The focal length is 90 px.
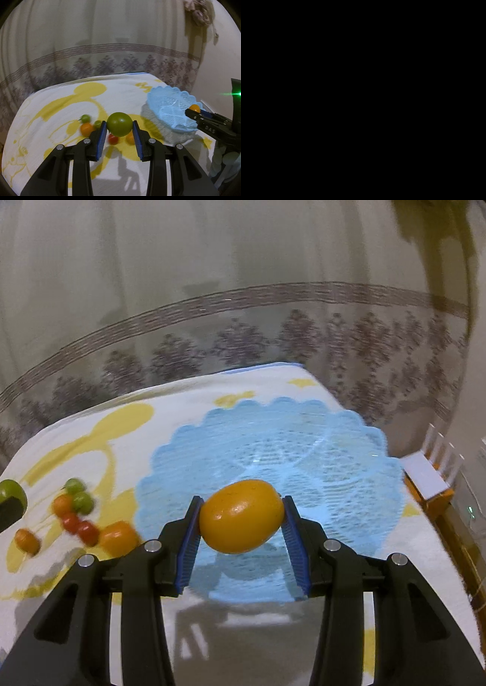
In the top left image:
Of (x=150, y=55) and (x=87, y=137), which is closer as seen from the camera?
(x=87, y=137)

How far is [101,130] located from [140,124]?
19.1cm

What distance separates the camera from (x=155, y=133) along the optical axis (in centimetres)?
23.3

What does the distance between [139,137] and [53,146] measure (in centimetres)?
24.1

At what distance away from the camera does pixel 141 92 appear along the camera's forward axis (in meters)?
0.375

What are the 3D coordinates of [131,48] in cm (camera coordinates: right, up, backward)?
(7.5, 31.3, -50.6)

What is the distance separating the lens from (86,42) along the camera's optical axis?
1.338 feet

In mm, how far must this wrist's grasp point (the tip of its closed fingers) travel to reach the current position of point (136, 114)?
172

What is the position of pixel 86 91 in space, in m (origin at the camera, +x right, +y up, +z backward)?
(-0.146, 0.033, -0.386)

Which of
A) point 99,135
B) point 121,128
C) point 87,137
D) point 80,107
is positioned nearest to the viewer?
point 99,135

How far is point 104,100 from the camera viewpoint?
1.129ft

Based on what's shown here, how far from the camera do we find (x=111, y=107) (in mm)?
319

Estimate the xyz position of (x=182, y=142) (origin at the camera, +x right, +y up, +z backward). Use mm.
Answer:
(175, -120, -193)

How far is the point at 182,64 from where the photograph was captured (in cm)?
71.5

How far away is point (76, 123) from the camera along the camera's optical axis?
10.07 inches

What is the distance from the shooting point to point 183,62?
2.302 feet

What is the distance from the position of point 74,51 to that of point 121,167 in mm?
538

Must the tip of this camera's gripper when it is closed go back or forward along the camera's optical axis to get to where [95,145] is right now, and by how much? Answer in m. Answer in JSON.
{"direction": "back", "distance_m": 0.061}

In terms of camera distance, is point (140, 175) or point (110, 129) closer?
point (110, 129)

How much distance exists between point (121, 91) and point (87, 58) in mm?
286

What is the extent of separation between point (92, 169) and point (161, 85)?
44.9 cm

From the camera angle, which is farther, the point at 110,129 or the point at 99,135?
the point at 110,129

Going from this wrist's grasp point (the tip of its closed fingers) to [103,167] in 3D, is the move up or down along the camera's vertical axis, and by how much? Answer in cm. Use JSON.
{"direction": "down", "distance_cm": 11.6}

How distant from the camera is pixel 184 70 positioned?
0.770m

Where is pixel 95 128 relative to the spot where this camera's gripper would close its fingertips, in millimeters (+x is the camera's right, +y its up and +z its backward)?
(-62, -40, -100)

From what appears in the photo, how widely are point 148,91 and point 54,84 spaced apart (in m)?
0.536

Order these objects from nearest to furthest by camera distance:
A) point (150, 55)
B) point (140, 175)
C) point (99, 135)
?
point (99, 135) → point (140, 175) → point (150, 55)
